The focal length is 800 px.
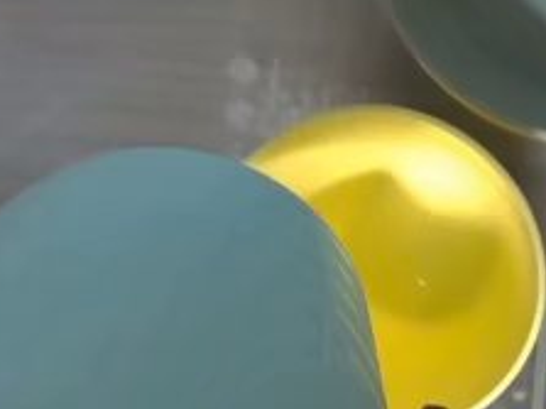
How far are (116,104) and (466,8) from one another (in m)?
0.130

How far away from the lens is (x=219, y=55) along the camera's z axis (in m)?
0.283

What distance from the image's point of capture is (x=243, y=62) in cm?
28.1

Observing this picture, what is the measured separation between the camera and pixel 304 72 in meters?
0.275

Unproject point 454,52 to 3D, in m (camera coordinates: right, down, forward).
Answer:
(0.052, -0.043, 0.220)

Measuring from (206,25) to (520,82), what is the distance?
0.375ft

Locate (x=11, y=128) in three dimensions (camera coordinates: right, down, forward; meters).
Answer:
(-0.094, -0.028, 0.306)

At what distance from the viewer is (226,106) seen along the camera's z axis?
0.283m

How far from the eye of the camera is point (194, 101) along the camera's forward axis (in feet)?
0.938

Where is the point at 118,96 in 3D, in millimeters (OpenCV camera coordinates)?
(-54, -39, 294)

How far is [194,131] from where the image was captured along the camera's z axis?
286mm

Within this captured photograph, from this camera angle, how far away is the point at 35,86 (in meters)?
0.303

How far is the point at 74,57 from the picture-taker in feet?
0.980

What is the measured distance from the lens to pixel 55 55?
30.1 centimetres
